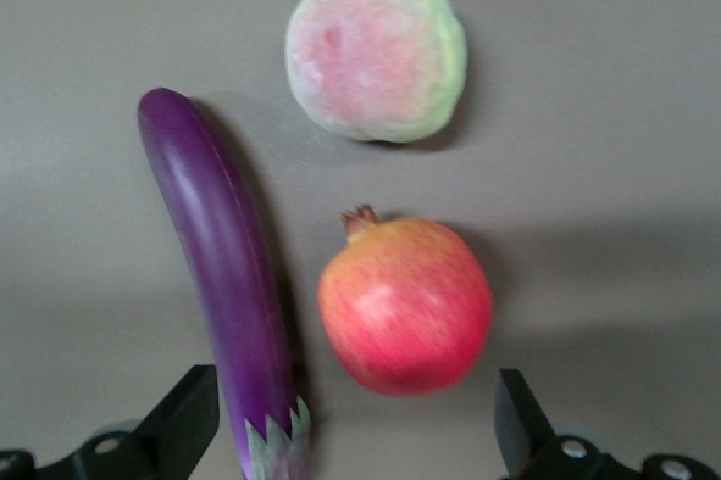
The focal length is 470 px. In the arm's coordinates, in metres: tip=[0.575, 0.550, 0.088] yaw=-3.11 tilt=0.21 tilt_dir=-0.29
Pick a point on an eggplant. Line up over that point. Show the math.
Eggplant: at (218, 290)
Spot straight below the gripper: (372, 359)
Offset right in the image ≈ -0.083 m
Offset up in the image ≈ 0.018 m
Image right, in the arm's axes = (cos(yaw), sin(yaw)) = (cos(-3.11), sin(-3.11)) = (-1.000, -0.032)
Image up, in the arm's axes = (-sin(yaw), cos(yaw)) = (0.032, -1.000)
Move = offset right × image right + offset up × image up = -0.083 × (-1.000, -0.032) + 0.018 × (0.032, -1.000) = (0.084, -0.015) m
Goal = tip + move = (0.575, 0.550) + (0.084, -0.015) = (0.659, 0.535) m
Distance to move = √(0.084² + (-0.015)²) = 0.085 m
Lined up before the move (within 0.02 m)? 0.085 ≥ 0.02, so no
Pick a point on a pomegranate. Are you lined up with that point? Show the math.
Pomegranate: at (405, 306)
Spot straight below the gripper: (372, 359)
Offset right in the image ≈ 0.013 m
Offset up in the image ≈ 0.022 m
Image right, in the arm's axes = (cos(yaw), sin(yaw)) = (cos(-3.11), sin(-3.11)) = (-1.000, -0.032)
Image up, in the arm's axes = (-sin(yaw), cos(yaw)) = (0.032, -1.000)
Move = offset right × image right + offset up × image up = 0.013 × (-1.000, -0.032) + 0.022 × (0.032, -1.000) = (-0.012, -0.022) m
Goal = tip + move = (0.575, 0.550) + (-0.012, -0.022) = (0.563, 0.528) m
Distance to move = √((-0.012)² + (-0.022)²) = 0.025 m
Lined up (within 0.02 m)? 0.025 ≥ 0.02, so no
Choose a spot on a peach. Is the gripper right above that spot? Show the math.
Peach: at (377, 54)
Spot straight below the gripper: (372, 359)
Offset right in the image ≈ 0.003 m
Offset up in the image ≈ 0.117 m
Image right, in the arm's axes = (cos(yaw), sin(yaw)) = (cos(-3.11), sin(-3.11)) = (-1.000, -0.032)
Image up, in the arm's axes = (-sin(yaw), cos(yaw)) = (0.032, -1.000)
Move = offset right × image right + offset up × image up = 0.003 × (-1.000, -0.032) + 0.117 × (0.032, -1.000) = (0.001, -0.117) m
Goal = tip + move = (0.575, 0.550) + (0.001, -0.117) = (0.576, 0.433) m
Distance to move = √(0.001² + (-0.117)²) = 0.117 m
Lined up (within 0.02 m)? 0.117 ≥ 0.02, so no
